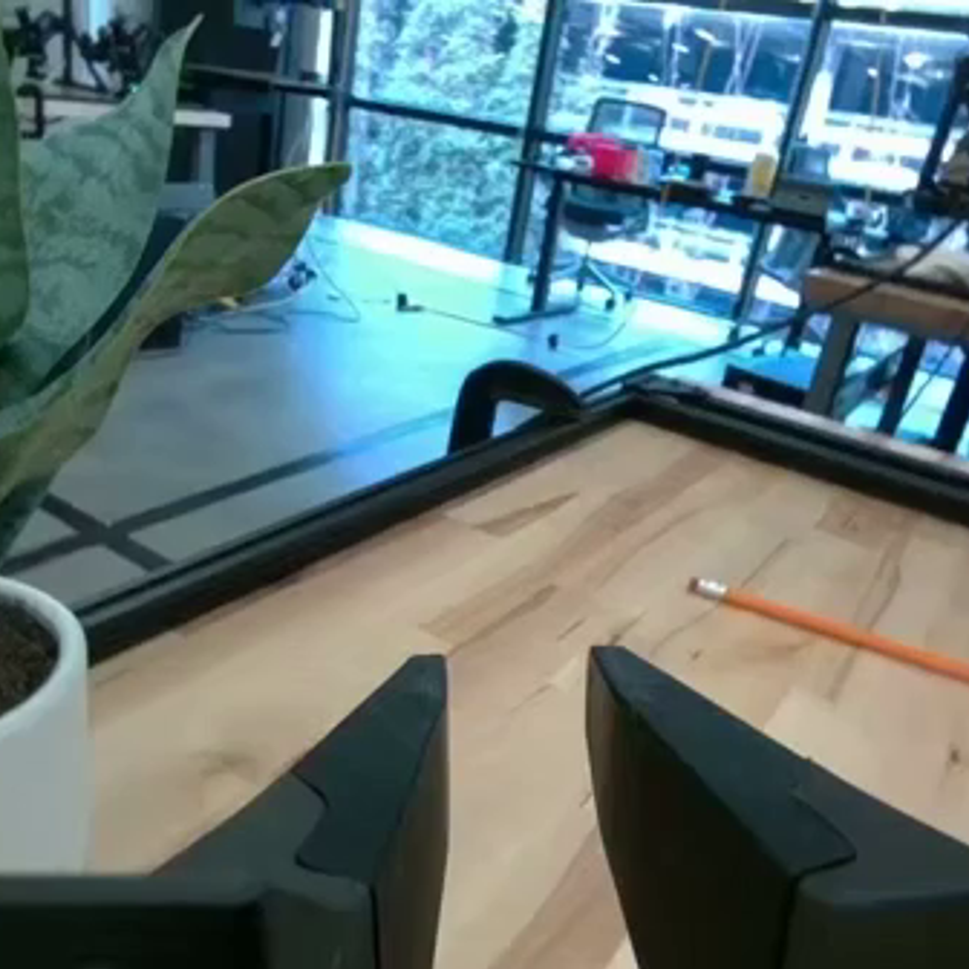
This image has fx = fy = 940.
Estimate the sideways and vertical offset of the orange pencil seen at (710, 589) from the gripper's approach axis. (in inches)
5.7 in right and 6.0 in down.
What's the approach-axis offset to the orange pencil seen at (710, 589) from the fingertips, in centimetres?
37.8 cm.
